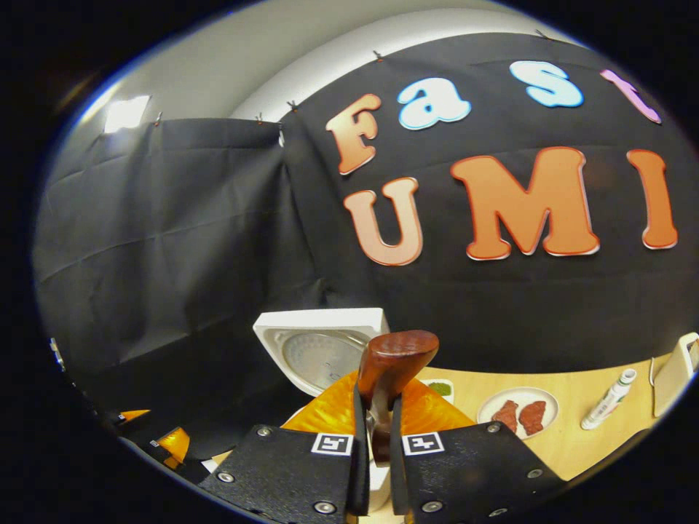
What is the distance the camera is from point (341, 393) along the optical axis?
0.352 ft

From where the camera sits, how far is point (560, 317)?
1.376 ft

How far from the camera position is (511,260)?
19.85 inches

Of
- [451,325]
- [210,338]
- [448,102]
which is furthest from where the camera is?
[210,338]

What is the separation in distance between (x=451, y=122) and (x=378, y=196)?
0.364m

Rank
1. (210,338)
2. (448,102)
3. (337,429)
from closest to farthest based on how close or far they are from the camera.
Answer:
1. (337,429)
2. (448,102)
3. (210,338)

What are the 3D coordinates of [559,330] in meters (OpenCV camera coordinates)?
(0.571, 0.216, 0.421)

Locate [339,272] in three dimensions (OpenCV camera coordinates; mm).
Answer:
(-41, 50, 969)

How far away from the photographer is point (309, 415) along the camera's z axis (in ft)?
0.278

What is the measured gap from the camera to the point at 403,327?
809 millimetres

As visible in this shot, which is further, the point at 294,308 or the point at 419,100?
the point at 294,308

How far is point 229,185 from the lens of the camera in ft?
3.048

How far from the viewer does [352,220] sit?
0.853 metres

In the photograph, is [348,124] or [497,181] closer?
[497,181]

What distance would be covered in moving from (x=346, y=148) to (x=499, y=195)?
1.916 feet

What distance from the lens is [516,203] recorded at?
459 mm

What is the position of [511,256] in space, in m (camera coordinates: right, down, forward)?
(0.418, -0.019, 0.502)

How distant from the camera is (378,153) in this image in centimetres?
71.4

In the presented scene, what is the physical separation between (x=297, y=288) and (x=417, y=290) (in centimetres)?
56.2

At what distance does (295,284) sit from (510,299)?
86.5 centimetres

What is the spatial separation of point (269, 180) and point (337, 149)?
1.342 feet

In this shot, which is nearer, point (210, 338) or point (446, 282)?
point (446, 282)

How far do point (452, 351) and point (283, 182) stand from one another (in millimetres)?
1147
